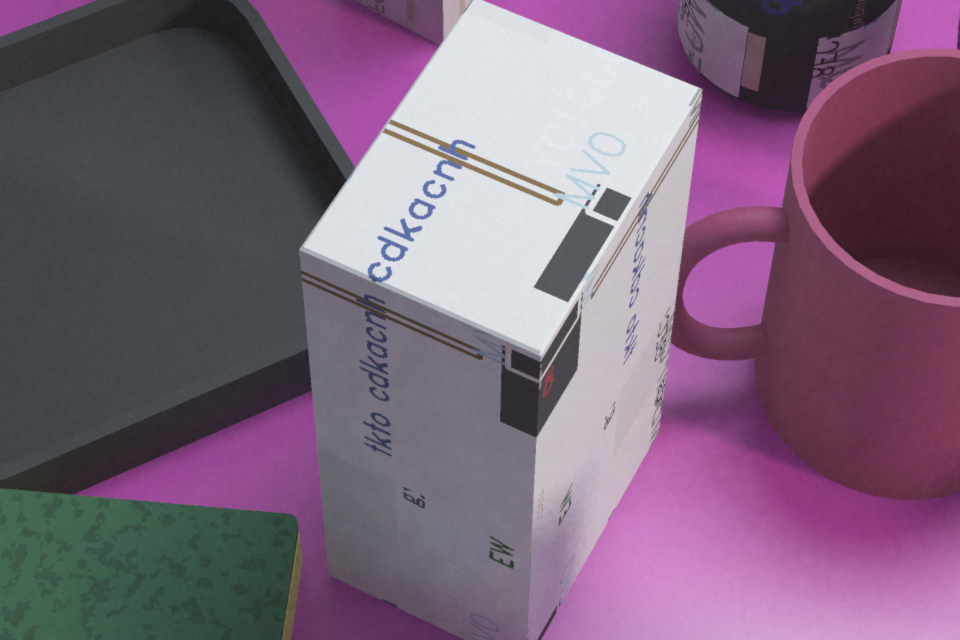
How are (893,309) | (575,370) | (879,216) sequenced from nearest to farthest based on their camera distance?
(575,370) < (893,309) < (879,216)

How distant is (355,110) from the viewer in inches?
33.05

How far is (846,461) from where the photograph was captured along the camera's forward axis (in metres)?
0.751

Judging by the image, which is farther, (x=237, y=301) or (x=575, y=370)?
(x=237, y=301)

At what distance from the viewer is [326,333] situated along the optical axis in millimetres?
630

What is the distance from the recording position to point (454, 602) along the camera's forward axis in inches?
28.17

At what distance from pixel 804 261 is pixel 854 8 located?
128 millimetres

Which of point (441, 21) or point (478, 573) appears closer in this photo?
point (478, 573)

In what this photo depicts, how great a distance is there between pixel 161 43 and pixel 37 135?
54mm

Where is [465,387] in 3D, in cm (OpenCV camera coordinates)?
(-0.4, 1.6, 61.7)

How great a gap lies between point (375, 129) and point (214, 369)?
107mm

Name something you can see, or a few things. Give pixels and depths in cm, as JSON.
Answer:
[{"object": "mug", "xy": [839, 321], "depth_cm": 70.0}]

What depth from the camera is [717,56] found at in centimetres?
82.6

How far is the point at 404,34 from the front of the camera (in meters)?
0.858

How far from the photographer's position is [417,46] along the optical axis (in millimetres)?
855

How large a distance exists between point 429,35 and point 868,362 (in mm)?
221

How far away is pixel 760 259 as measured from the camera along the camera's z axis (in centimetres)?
80.7

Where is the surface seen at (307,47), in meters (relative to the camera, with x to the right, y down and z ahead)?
(-0.058, -0.092, 0.854)
